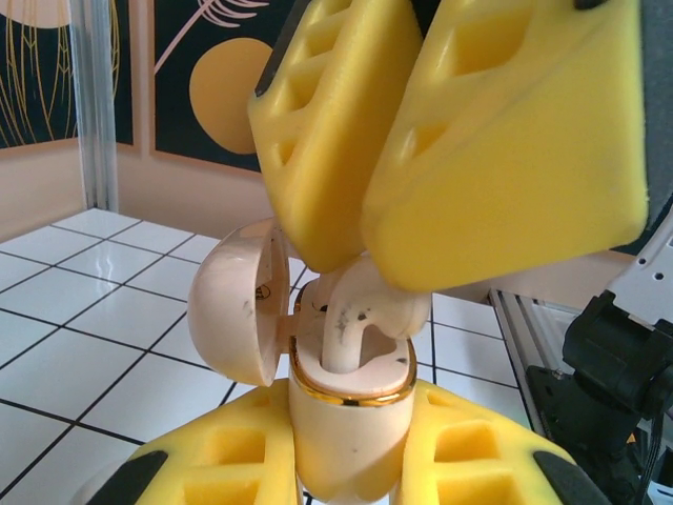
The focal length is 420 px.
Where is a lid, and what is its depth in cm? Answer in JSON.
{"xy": [239, 295], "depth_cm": 6.5}
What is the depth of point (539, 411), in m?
0.44
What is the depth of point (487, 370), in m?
0.50
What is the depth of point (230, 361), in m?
0.07
